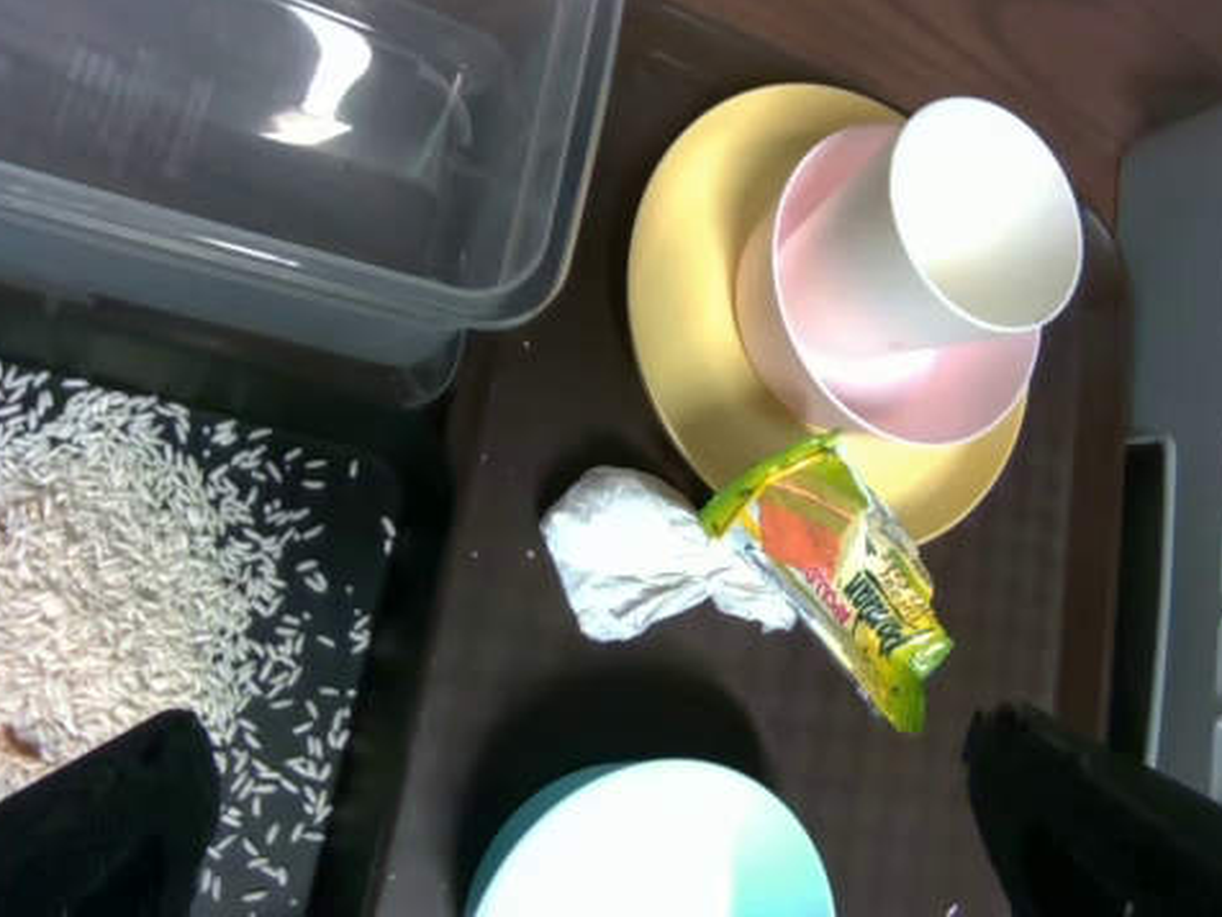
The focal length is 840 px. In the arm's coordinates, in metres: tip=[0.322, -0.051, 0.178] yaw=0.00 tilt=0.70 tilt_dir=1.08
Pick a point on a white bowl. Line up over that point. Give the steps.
White bowl: pixel (658, 838)
Spot straight below the gripper: (368, 642)
Gap right in the picture ≈ 0.095 m
Gap up in the picture ≈ -0.064 m
Picture right, in the arm's axes = (cos(yaw), sin(yaw)) = (cos(0.00), sin(0.00)) = (1.000, 0.000)
Picture up, in the arm's axes = (-sin(yaw), cos(yaw)) = (0.000, 1.000)
Move = gap right × picture right + gap up × picture up = 0.095 × (1.000, 0.000) + (-0.064) × (0.000, 1.000) = (0.095, -0.064) m
Target = tip + move = (0.322, -0.051) + (0.095, -0.064) = (0.417, -0.115) m
Length of the move = √(0.095² + (-0.064)²) = 0.115 m
Already lined up (within 0.02 m)? 0.115 ≥ 0.02, so no
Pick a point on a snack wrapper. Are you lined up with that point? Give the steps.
Snack wrapper: pixel (799, 515)
Spot straight below the gripper: (368, 642)
Gap right in the picture ≈ 0.133 m
Gap up in the picture ≈ 0.042 m
Picture right, in the arm's axes = (cos(yaw), sin(yaw)) = (cos(0.00), sin(0.00)) = (1.000, 0.000)
Picture up, in the arm's axes = (-sin(yaw), cos(yaw)) = (0.000, 1.000)
Move = gap right × picture right + gap up × picture up = 0.133 × (1.000, 0.000) + 0.042 × (0.000, 1.000) = (0.133, 0.042) m
Target = tip + move = (0.322, -0.051) + (0.133, 0.042) = (0.455, -0.009) m
Length of the move = √(0.133² + 0.042²) = 0.139 m
Lined up (within 0.02 m)? 0.139 ≥ 0.02, so no
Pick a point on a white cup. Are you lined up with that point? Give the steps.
White cup: pixel (930, 263)
Spot straight below the gripper: (368, 642)
Gap right in the picture ≈ 0.157 m
Gap up in the picture ≈ 0.120 m
Picture right, in the arm's axes = (cos(yaw), sin(yaw)) = (cos(0.00), sin(0.00)) = (1.000, 0.000)
Picture up, in the arm's axes = (-sin(yaw), cos(yaw)) = (0.000, 1.000)
Move = gap right × picture right + gap up × picture up = 0.157 × (1.000, 0.000) + 0.120 × (0.000, 1.000) = (0.157, 0.120) m
Target = tip + move = (0.322, -0.051) + (0.157, 0.120) = (0.479, 0.069) m
Length of the move = √(0.157² + 0.120²) = 0.198 m
Lined up (within 0.02 m)? 0.198 ≥ 0.02, so no
